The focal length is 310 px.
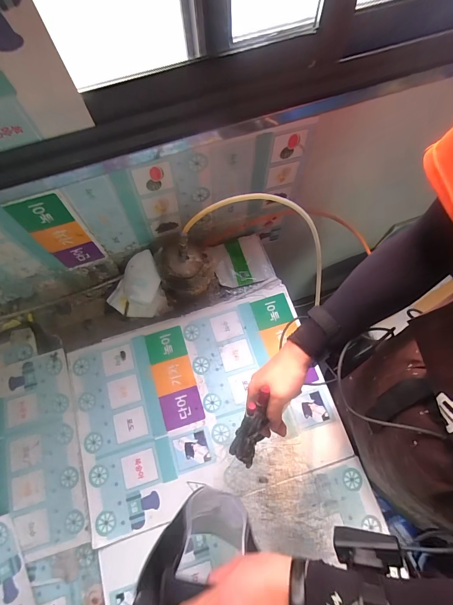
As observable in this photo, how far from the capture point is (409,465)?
0.411m

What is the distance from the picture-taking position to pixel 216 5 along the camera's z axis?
1.312 feet

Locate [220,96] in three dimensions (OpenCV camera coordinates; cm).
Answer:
(-0.8, -29.9, 45.6)

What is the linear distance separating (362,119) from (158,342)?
24.87 inches

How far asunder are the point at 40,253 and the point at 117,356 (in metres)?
0.266

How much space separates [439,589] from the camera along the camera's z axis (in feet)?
1.020

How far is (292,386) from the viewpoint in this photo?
17.14 inches

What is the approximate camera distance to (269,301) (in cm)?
75.6

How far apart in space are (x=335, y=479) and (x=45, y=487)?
58.4cm

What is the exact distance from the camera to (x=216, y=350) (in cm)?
72.3

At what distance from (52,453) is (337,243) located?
3.426 feet

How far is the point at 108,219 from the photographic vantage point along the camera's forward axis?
61.2 cm

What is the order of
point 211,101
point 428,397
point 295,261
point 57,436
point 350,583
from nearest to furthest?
point 350,583, point 428,397, point 211,101, point 57,436, point 295,261

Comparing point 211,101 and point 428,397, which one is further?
point 211,101

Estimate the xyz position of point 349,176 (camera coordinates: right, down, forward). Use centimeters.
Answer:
(30.8, -31.5, 79.0)

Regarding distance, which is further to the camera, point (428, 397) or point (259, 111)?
point (259, 111)

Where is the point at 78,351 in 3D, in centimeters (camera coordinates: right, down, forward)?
(-34.2, 11.2, 72.7)

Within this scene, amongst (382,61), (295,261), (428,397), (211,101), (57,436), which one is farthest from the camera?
(295,261)

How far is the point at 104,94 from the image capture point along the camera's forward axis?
0.409m

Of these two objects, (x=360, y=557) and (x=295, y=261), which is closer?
(x=360, y=557)

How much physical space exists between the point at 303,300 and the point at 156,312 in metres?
1.002

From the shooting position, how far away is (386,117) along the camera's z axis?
2.104 ft

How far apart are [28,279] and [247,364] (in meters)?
0.525
